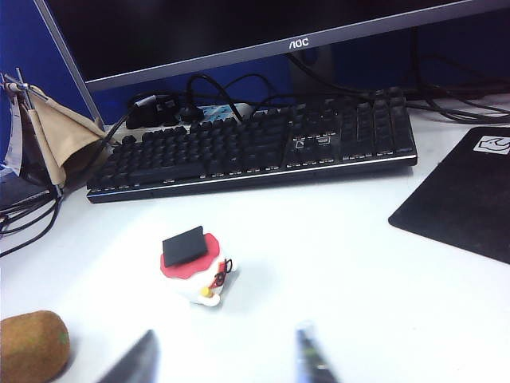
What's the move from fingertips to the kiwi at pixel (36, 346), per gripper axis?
Left by 15.8 cm; down by 15.7 cm; forward by 10.3 cm.
